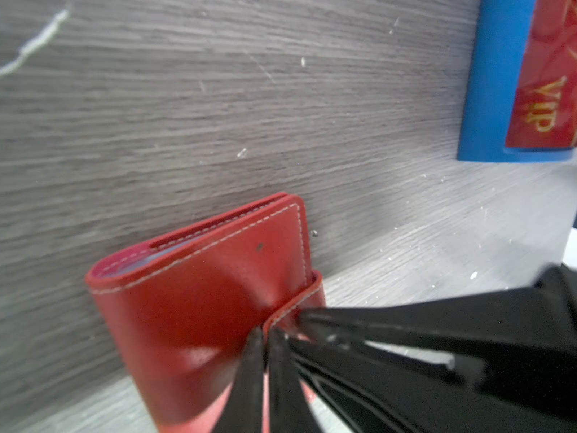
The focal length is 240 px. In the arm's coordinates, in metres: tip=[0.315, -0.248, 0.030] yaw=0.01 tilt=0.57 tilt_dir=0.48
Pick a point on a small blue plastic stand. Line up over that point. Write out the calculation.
Small blue plastic stand: pixel (493, 82)
Going straight down, the gripper lands at: (242, 326)
Offset right in the picture ≈ 0.164 m
Offset up in the picture ≈ 0.108 m
Picture right, in the arm's axes = (cos(yaw), sin(yaw)) = (cos(0.01), sin(0.01)) = (1.000, 0.010)
Picture up, in the arm's axes = (-sin(yaw), cos(yaw)) = (-0.010, 1.000)
Move = offset right × picture right + offset up × picture up = 0.164 × (1.000, 0.010) + 0.108 × (-0.010, 1.000) = (0.163, 0.110) m
Target = tip + move = (0.315, -0.248) + (0.163, 0.110) = (0.478, -0.138) m
Distance to move = √(0.163² + 0.110²) = 0.197 m
Lined up before the move (within 0.02 m)? 0.197 ≥ 0.02, so no
